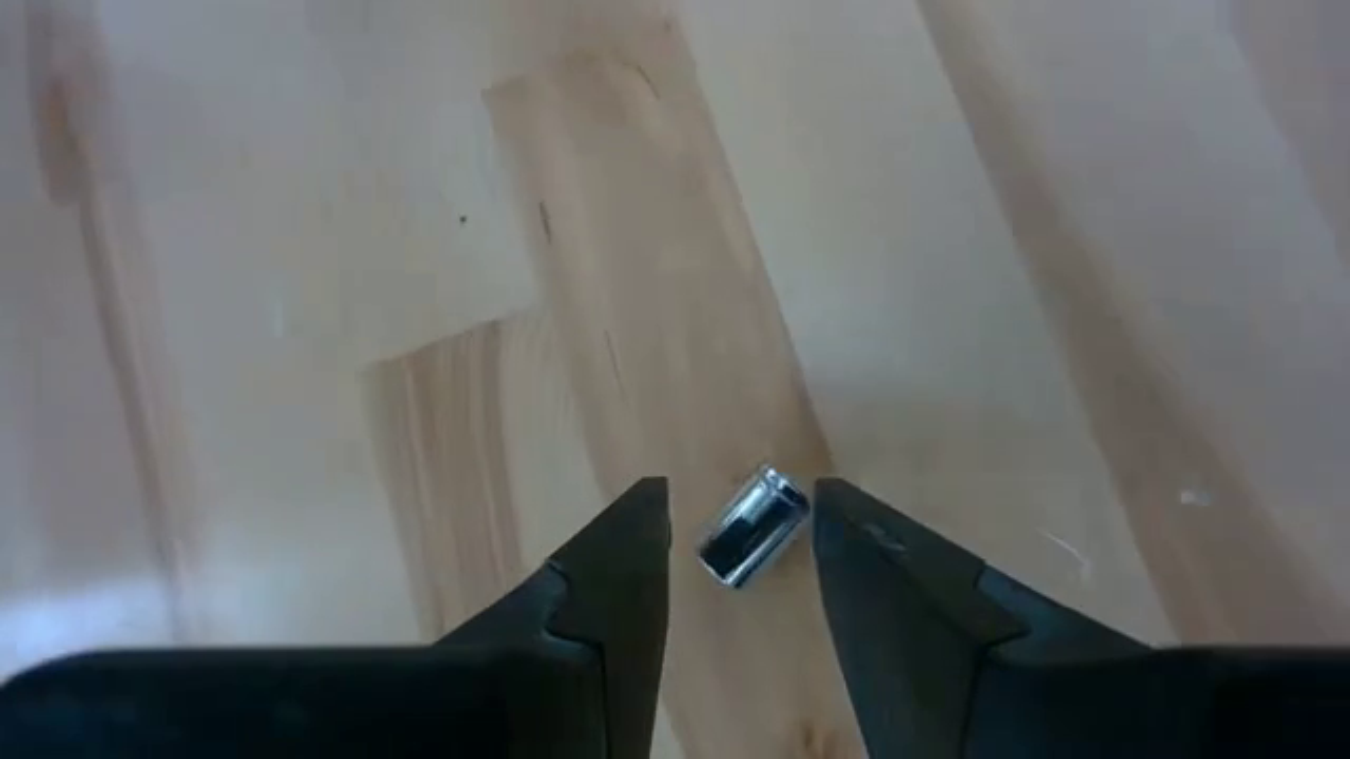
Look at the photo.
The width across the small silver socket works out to 1.2 cm.
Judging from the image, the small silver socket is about 2.1 cm long.
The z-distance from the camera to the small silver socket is 11.7 cm.
